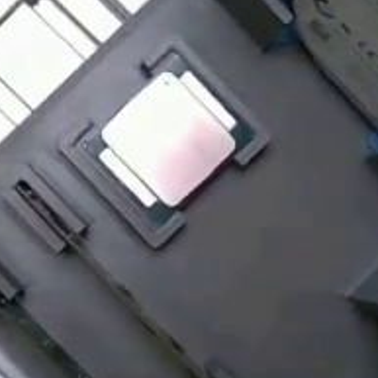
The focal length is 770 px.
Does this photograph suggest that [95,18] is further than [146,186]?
Yes

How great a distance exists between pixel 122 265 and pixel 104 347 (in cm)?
3.5

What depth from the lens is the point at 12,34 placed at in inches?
12.76

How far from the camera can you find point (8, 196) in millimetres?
288

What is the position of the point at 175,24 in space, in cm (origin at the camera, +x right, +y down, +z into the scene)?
(-0.6, -6.7, 32.4)

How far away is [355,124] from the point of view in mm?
330

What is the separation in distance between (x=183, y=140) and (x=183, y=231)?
0.04 meters

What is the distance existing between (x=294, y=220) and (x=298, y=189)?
1.3 cm

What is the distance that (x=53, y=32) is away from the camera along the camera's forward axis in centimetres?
32.6

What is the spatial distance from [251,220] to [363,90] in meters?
0.07

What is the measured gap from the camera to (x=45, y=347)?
1.013ft

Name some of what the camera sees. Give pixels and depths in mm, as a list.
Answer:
- grey fixture plate (312,261): 324 mm
- ram (141,314): 311 mm
- processor chip (165,143): 306 mm

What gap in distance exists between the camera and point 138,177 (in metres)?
0.30

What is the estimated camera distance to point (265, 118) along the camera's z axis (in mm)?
326

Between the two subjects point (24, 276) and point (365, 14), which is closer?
point (365, 14)

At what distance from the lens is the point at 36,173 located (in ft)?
1.01

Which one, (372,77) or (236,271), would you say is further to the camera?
(236,271)

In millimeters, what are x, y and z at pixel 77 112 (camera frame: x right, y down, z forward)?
(-46, -31, 317)
